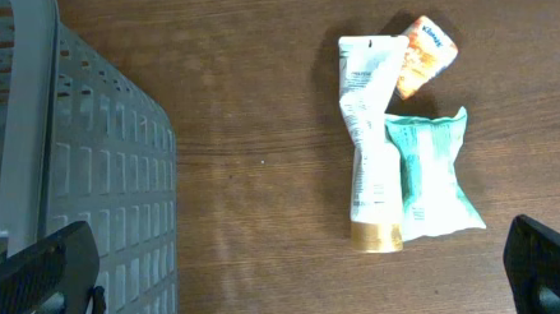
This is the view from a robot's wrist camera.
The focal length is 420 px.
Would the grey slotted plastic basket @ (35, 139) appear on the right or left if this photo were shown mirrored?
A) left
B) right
B
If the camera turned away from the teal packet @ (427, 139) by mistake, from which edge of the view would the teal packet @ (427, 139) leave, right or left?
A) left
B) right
B
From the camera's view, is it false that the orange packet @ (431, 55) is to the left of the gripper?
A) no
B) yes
B
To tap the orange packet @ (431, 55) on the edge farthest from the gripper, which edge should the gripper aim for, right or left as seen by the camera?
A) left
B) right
B
